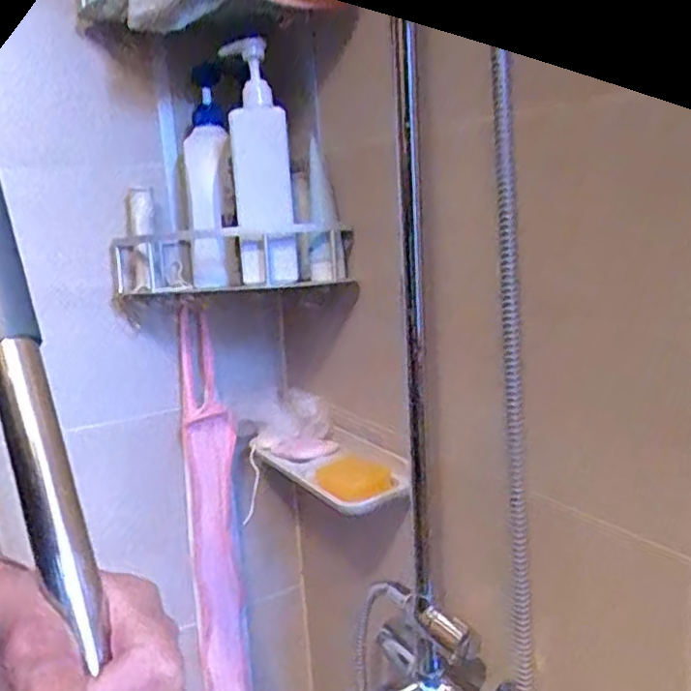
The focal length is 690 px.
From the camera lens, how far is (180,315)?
2.772 feet

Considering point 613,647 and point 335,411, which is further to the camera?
point 335,411

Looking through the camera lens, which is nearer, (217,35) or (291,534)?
(217,35)

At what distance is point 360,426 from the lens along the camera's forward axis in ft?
2.573

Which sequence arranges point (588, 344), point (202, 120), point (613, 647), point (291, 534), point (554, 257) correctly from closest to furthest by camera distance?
point (613, 647) → point (554, 257) → point (588, 344) → point (202, 120) → point (291, 534)

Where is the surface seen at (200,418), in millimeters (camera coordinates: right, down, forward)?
(-179, 91, 854)

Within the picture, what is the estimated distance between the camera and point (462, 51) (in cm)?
59.2

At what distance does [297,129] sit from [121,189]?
8.53 inches

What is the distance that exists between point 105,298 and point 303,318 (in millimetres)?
235

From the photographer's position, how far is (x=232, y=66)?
2.432 feet

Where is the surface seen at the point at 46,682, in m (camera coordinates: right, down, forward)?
(-0.099, 0.112, 0.229)

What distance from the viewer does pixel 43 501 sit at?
10.88 inches

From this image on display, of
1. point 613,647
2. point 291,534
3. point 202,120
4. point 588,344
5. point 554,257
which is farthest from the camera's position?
point 291,534

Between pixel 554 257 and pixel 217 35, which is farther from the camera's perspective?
pixel 217 35

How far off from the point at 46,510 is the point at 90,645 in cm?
5.5

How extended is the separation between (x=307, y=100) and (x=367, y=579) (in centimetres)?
60.8

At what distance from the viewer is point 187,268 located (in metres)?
0.811

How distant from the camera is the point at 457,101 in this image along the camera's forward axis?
60.1 cm

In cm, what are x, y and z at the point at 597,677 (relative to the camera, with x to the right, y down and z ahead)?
(19.5, 25.7, 53.3)

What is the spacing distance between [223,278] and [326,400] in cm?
19.1

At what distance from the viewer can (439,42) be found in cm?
66.1

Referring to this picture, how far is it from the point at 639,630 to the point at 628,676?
45 mm

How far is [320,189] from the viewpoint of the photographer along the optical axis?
0.709m
